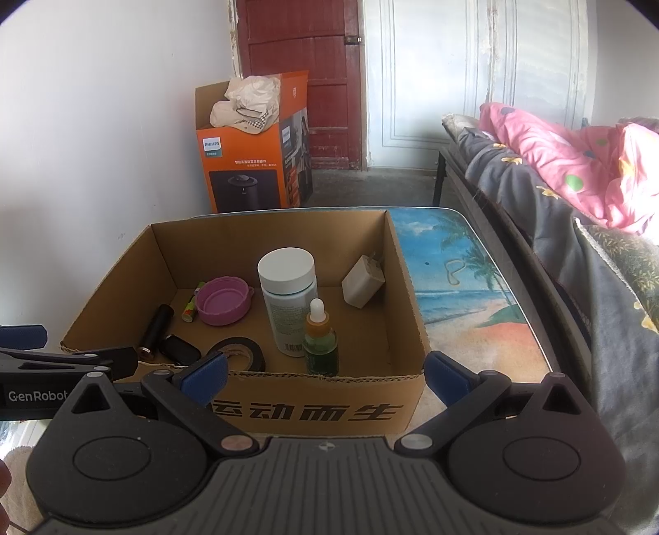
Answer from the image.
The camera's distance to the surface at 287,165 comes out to 130.5 cm.
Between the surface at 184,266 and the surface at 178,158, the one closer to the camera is the surface at 184,266.
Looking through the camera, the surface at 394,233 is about 30.0 cm away.
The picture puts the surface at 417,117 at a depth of 170.4 cm.
